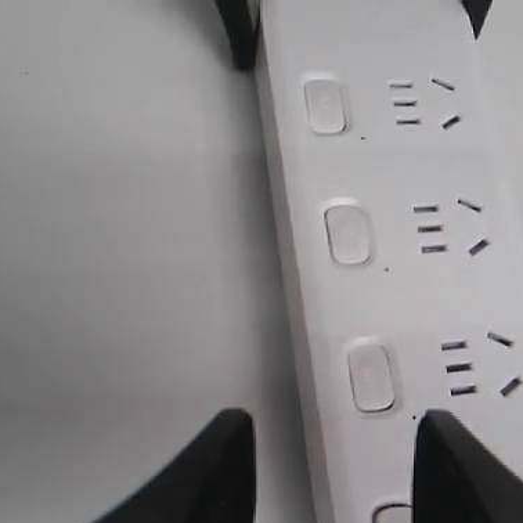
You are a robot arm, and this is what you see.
* **Euclidean distance to the switches from fingertips:** 0.06 m
